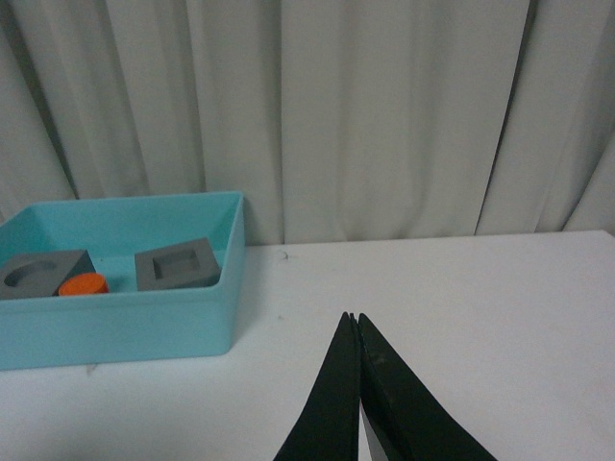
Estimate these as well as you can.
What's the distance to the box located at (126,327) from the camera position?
394 mm, roughly.
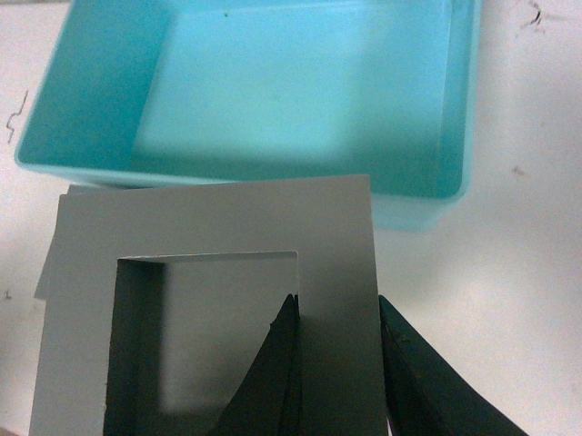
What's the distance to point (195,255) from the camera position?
97 mm, roughly.
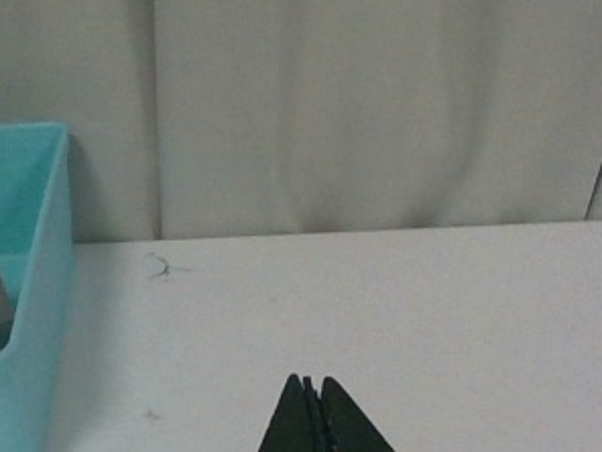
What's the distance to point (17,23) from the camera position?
478 mm, roughly.
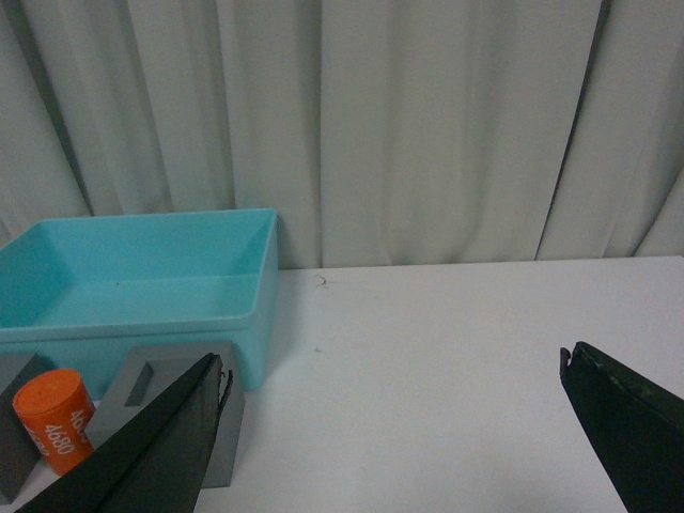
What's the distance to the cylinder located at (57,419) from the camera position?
322 mm, roughly.
